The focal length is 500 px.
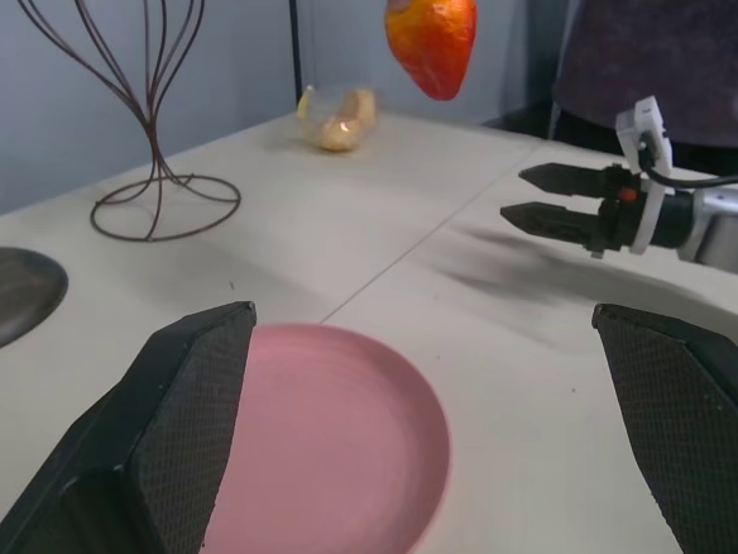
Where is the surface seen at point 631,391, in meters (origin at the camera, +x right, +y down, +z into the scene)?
(0.046, 0.020, 0.087)

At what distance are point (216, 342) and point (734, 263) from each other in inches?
15.97

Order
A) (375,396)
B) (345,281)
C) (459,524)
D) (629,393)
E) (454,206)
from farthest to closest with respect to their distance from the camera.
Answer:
(454,206), (345,281), (375,396), (459,524), (629,393)

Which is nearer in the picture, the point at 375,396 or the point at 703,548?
the point at 703,548

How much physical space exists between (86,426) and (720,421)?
0.266ft

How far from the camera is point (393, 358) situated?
1.069ft

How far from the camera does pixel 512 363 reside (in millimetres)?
353

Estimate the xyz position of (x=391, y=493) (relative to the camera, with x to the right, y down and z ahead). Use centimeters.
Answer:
(1.2, 11.6, 26.5)

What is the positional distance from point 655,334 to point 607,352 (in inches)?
0.70

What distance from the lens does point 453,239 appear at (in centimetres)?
49.5

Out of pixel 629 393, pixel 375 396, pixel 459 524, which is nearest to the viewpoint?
pixel 629 393

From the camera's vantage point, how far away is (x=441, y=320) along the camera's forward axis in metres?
0.39

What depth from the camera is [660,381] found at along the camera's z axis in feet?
0.25

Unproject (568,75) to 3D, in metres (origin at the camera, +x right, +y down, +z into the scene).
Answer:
(0.329, -0.334, 0.814)

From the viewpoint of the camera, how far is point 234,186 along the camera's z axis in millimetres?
593

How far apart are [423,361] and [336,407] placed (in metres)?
0.08

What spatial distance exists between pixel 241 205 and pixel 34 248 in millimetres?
202

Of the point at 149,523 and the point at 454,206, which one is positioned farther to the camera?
the point at 454,206

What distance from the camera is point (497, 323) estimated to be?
38.9 centimetres

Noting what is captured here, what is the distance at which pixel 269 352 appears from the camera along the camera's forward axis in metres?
0.35

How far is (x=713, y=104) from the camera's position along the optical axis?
0.69 m

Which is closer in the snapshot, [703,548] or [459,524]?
[703,548]

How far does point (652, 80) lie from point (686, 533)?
82.3 centimetres
